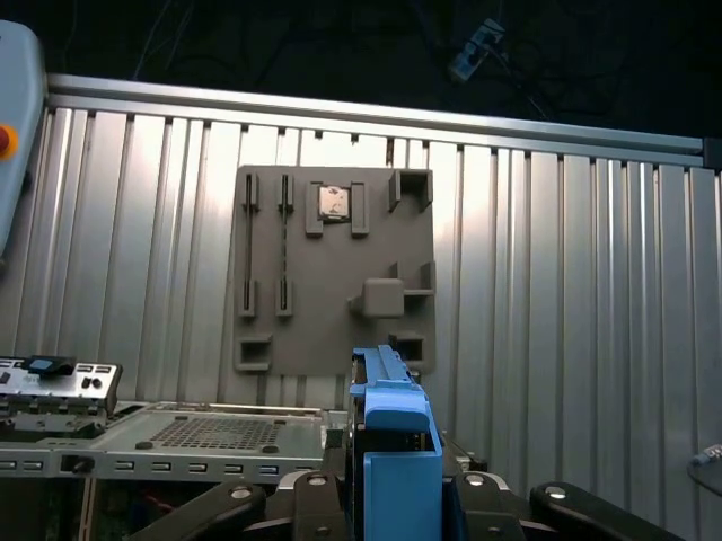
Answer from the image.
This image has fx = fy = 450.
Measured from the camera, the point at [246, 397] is 0.45m away.
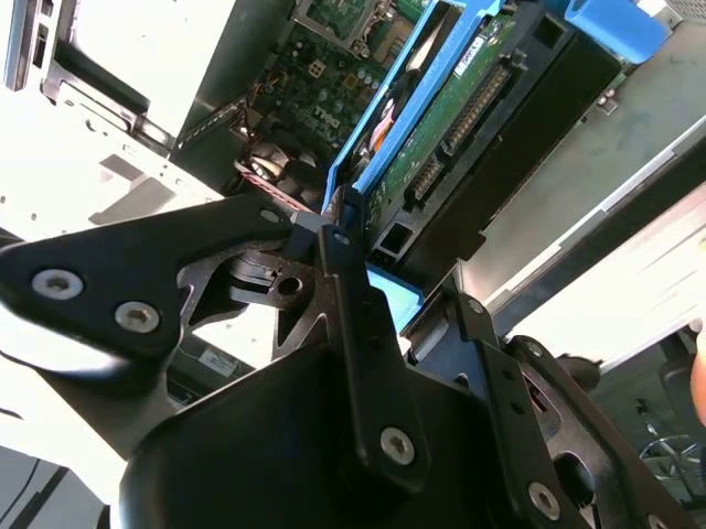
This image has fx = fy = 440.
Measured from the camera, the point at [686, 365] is 0.66m away.
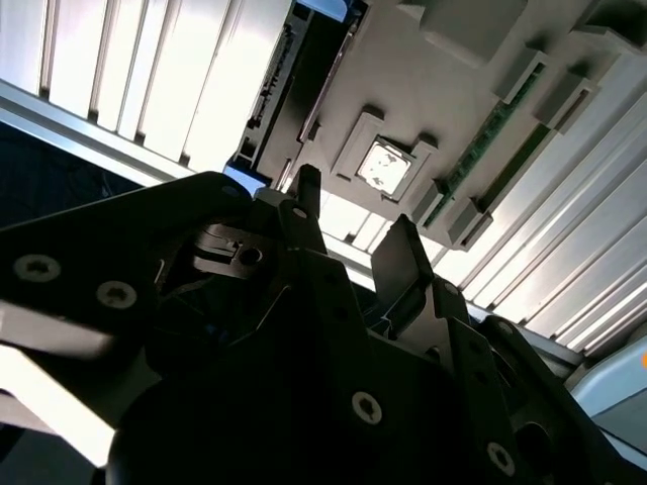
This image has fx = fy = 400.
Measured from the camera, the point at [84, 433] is 0.06m away.
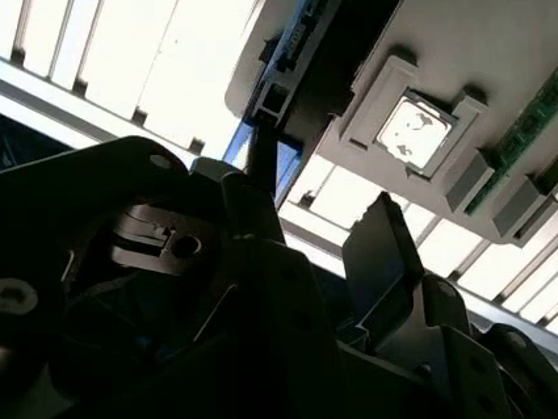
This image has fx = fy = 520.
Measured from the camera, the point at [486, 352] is 0.10m away.
